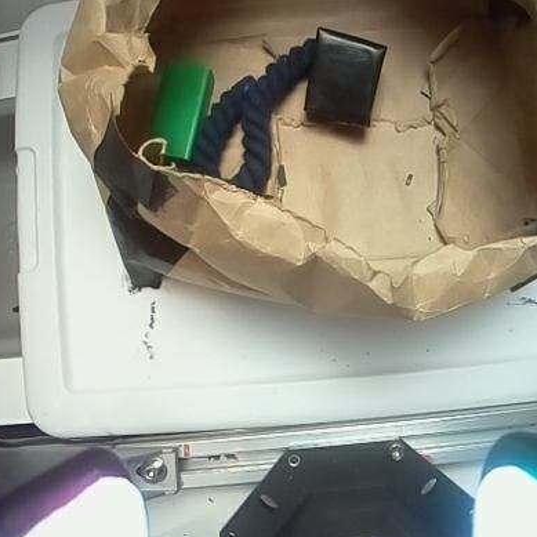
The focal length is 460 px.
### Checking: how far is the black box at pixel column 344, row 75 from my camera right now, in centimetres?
26.5

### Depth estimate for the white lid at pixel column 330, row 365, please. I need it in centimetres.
28.1

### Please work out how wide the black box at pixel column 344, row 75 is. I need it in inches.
1.6

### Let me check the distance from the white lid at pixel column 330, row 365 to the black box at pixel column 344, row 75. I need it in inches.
6.8

